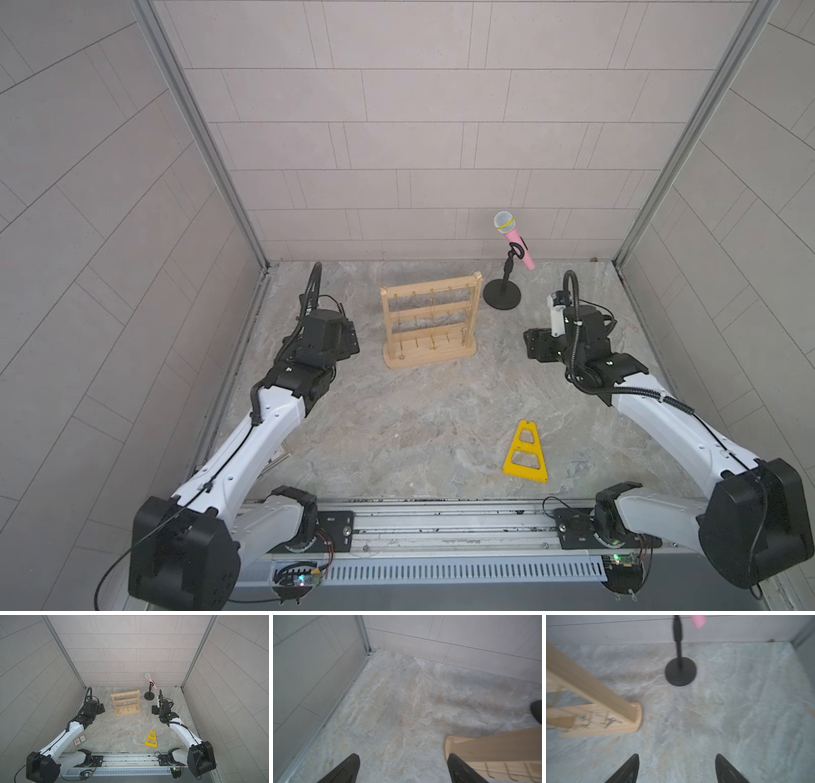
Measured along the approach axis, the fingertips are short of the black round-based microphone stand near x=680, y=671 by 0.286 m.
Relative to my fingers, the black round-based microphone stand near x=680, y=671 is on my right.
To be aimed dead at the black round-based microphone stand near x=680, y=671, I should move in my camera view up.
